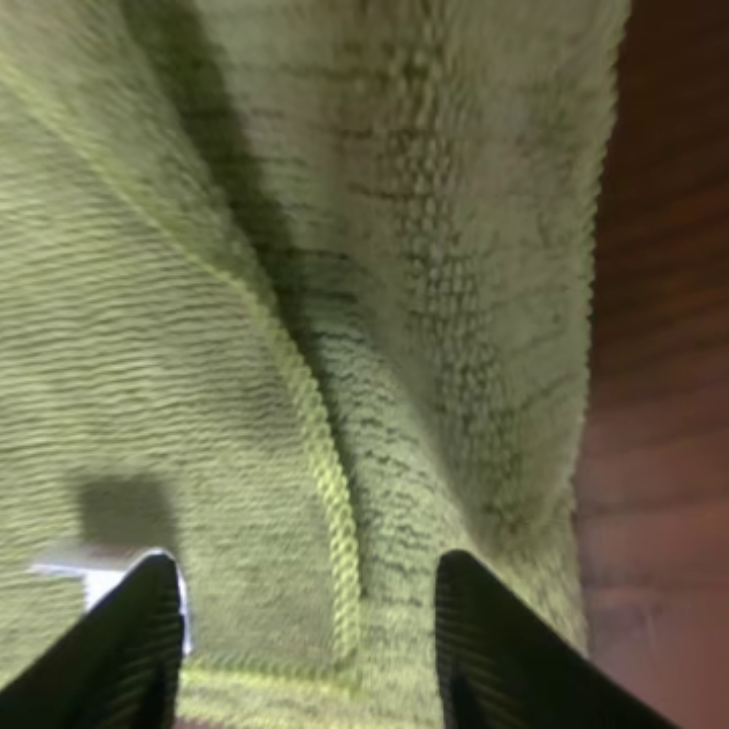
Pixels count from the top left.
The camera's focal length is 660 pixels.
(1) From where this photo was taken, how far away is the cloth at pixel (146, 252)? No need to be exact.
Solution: approx. 12 cm
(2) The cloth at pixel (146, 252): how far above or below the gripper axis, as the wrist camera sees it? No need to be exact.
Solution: up 4 cm
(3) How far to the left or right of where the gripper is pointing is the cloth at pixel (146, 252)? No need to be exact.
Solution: left 3 cm
